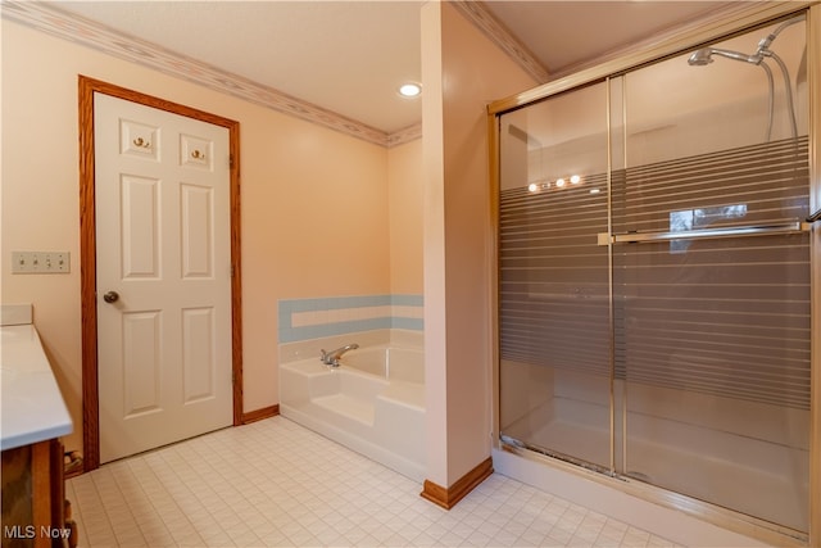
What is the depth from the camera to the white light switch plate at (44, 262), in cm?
166.4
